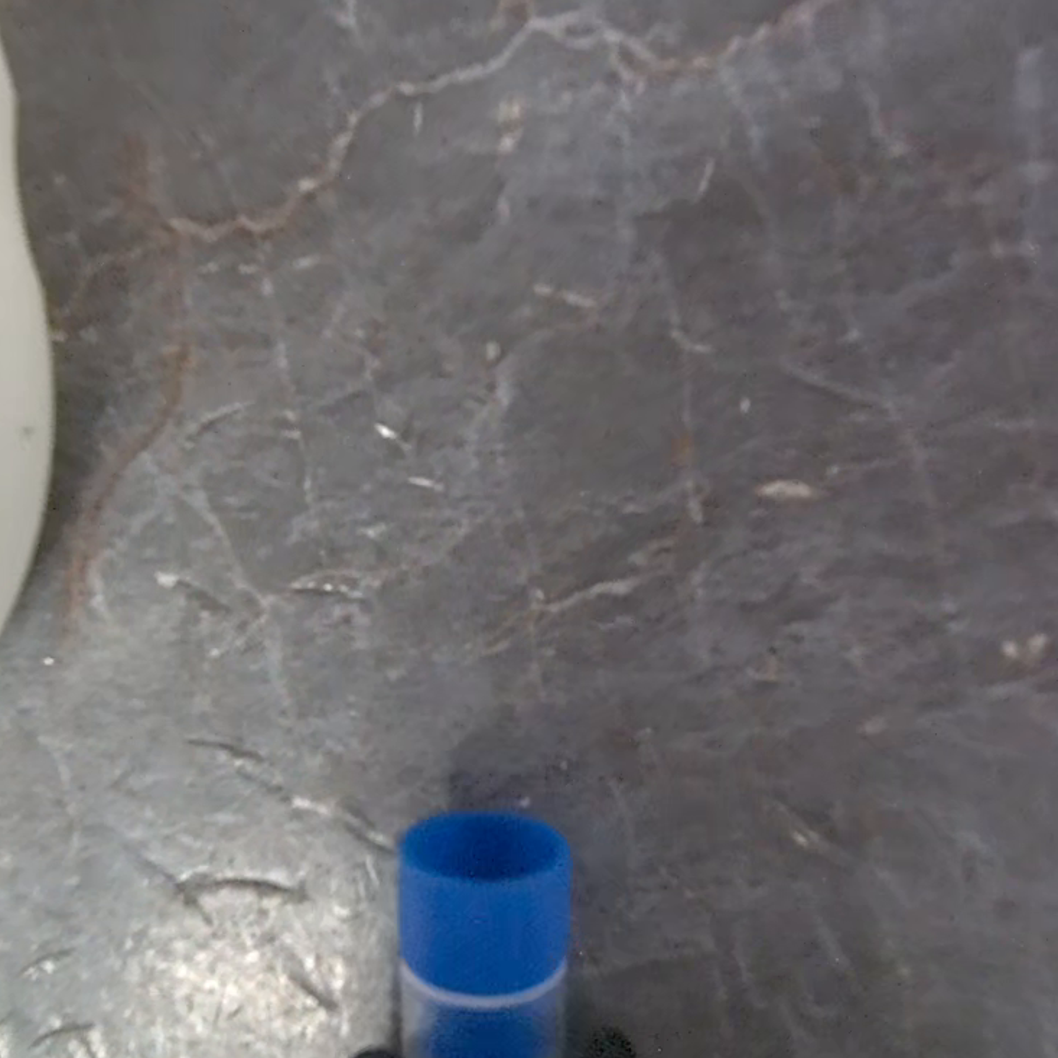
From the lens, the blue cap seen at (484, 862) is about 3.7 inches away.
From the image, the width of the blue cap seen at (484, 862) is estimated at 0.6 inches.
